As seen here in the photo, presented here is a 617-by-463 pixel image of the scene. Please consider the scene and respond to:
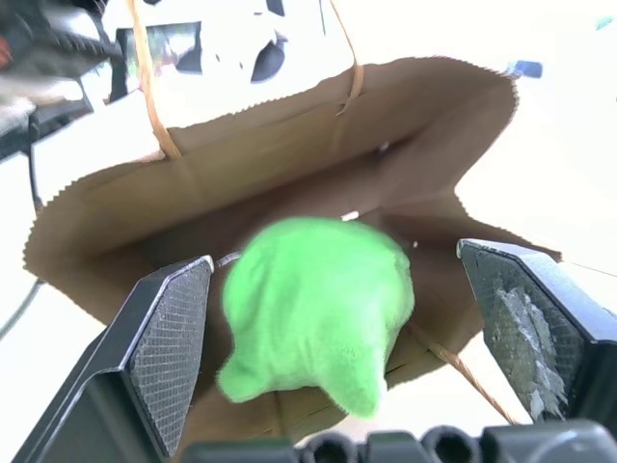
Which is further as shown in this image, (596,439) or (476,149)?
(476,149)

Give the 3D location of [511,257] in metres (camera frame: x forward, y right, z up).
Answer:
(0.078, 0.043, -0.005)

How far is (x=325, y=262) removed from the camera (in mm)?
162

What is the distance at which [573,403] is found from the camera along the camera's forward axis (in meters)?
0.062

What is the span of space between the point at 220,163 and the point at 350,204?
0.124m

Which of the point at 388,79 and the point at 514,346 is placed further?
the point at 388,79

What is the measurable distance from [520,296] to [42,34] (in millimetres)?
159

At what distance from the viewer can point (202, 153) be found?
0.147m

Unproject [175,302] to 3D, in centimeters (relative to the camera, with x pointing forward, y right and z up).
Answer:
(7.9, -2.6, -1.5)

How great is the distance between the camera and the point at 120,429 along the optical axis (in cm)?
6.0

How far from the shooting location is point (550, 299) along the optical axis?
0.066 m

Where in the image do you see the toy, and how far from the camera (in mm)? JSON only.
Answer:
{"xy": [318, 307], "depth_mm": 150}

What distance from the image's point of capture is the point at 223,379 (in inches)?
6.09

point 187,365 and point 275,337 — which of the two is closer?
point 187,365

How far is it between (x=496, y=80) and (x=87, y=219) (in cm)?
17.7

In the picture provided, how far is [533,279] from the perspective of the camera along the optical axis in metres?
0.071

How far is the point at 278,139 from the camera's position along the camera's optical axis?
0.165m

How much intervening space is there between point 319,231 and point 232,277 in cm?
4.5
